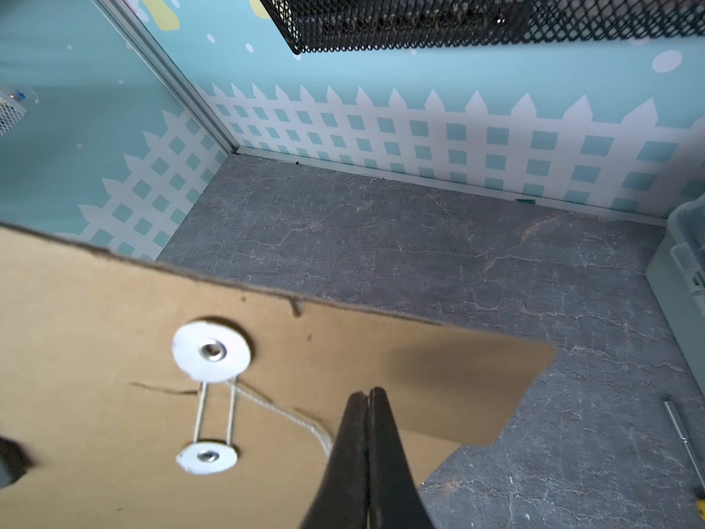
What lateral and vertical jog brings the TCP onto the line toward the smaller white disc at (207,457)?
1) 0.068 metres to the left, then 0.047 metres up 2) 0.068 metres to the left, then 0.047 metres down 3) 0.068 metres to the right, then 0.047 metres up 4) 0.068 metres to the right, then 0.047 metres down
2
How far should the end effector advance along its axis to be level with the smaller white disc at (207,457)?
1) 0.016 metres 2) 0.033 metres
1
